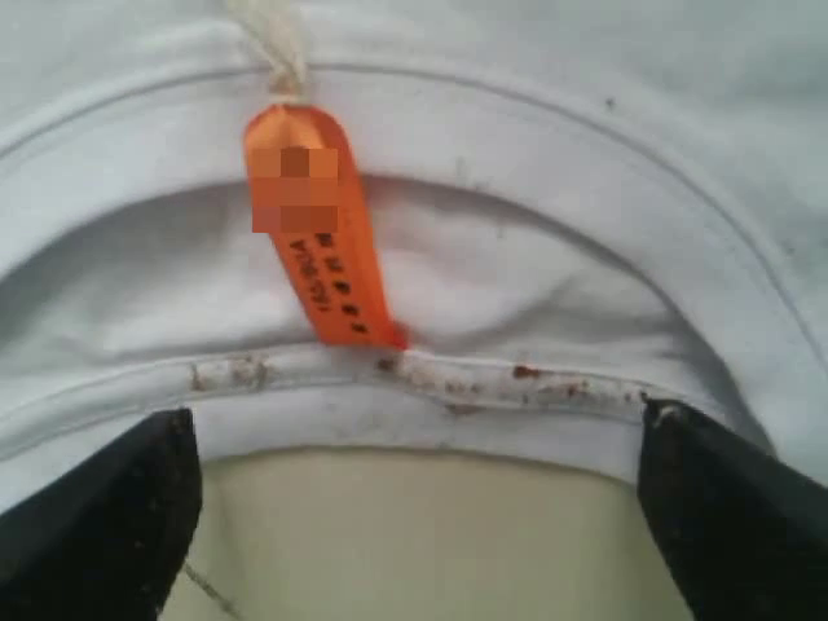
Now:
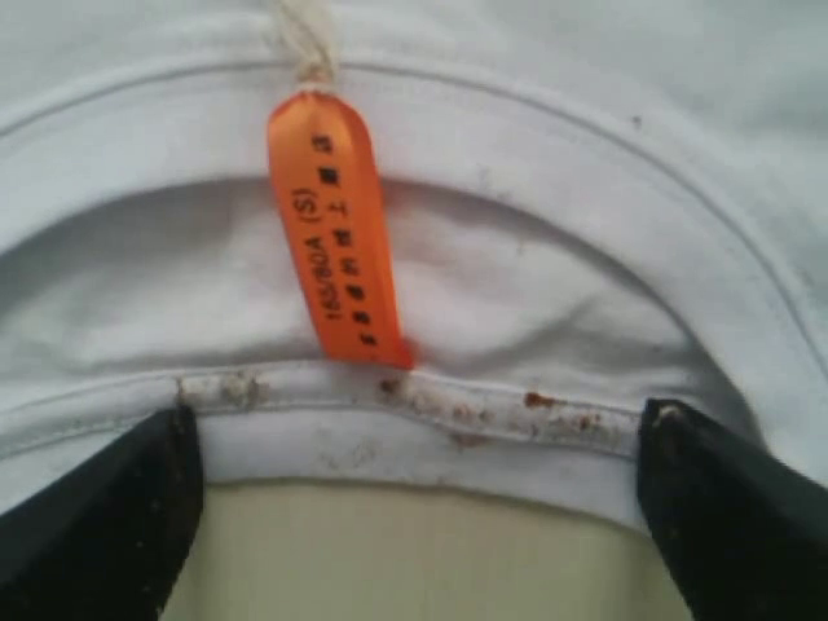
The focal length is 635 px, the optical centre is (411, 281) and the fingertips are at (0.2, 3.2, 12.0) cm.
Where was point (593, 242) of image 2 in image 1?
[570, 225]
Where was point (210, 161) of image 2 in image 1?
[197, 168]
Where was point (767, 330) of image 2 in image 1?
[747, 297]
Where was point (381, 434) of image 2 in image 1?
[383, 406]
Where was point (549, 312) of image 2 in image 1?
[532, 292]
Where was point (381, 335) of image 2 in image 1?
[370, 324]
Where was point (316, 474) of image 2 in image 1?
[327, 442]
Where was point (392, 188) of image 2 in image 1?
[373, 183]
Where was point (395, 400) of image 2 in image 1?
[392, 377]
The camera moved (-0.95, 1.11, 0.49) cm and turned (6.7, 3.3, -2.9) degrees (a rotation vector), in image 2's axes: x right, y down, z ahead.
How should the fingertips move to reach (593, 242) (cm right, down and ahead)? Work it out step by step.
Same point in image 1: (570, 225)
Lens distortion: small
Without the rotation = (570, 225) rotated by (-6.7, -3.3, 2.9) degrees = (532, 307)
Disparity in y = 307 − 242 = 65 px
Pixels from centre = 307 − 281 = 26 px
Depth = (focal length × move down − pixels from centre × move ahead) ÷ disparity = (635 × 1.11 − 26 × 0.49) ÷ 65 = (704.85 − 12.74) ÷ 65 = 692.11 ÷ 65 = 10.6 cm
Right of the camera = (x − centre x) × depth ÷ focal length = (593 − 411) × 10.6 ÷ 635 = 3.0 cm
Down from the camera = (y − centre y) × depth ÷ focal length = (242 − 281) × 10.6 ÷ 635 = -0.7 cm
From the fingertips = (right, down, depth) − fingertips = (3.0, -0.7, 10.6) − (0.2, 3.2, 12.0) = (2.8, -3.9, -1.4) cm
Would the fingertips close on that exact spot? no
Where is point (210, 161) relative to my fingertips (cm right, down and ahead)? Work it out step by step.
Same point in image 1: (197, 168)
Lens distortion: small
Without the rotation = (197, 168) rotated by (-6.7, -3.3, 2.9) degrees = (163, 230)
Disparity in y = 230 − 161 = 69 px
Pixels from centre = 230 − 281 = -51 px
Depth = (focal length × move down − pixels from centre × move ahead) ÷ disparity = (635 × 1.11 − (-51) × 0.49) ÷ 69 = (704.85 − (-24.99)) ÷ 69 = 729.84 ÷ 69 = 10.6 cm
Right of the camera = (x − centre x) × depth ÷ focal length = (210 − 411) × 10.6 ÷ 635 = -3.4 cm
Down from the camera = (y − centre y) × depth ÷ focal length = (161 − 281) × 10.6 ÷ 635 = -2.0 cm
From the fingertips = (right, down, depth) − fingertips = (-3.4, -2.0, 10.6) − (0.2, 3.2, 12.0) = (-3.6, -5.2, -1.4) cm
Would the fingertips close on that exact spot? no
